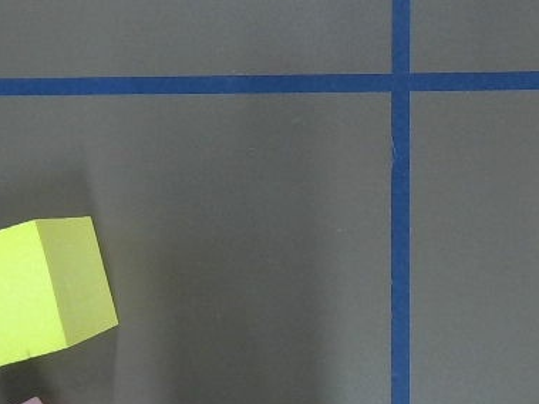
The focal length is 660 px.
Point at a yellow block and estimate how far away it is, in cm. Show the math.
Location: (19, 292)
Endpoints: (1, 230), (36, 355)
Size in pixels = √((36 - 1)² + (355 - 230)²) = 130 px
Real size ≈ 6.1 cm
Distance = focal length × real size / size in pixels = 660 × 6.1 / 130 = 31.0 cm
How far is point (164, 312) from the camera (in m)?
0.365
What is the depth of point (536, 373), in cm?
34.9
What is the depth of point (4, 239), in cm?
31.1
